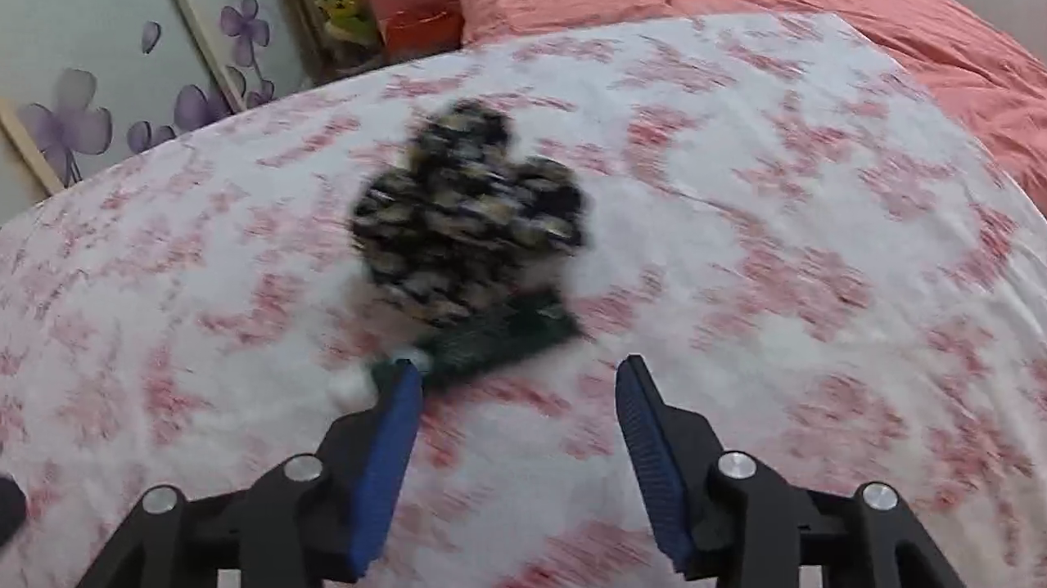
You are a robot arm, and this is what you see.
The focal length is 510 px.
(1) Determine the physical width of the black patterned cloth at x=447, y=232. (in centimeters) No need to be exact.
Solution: Around 7 centimeters, I'd say.
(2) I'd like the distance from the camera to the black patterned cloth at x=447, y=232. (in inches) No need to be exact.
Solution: Looks like 6 inches.
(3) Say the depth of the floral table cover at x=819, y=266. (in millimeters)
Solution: That's 161 millimeters.
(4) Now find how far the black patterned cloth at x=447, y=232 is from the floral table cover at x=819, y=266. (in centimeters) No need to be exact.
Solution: My estimate is 13 centimeters.
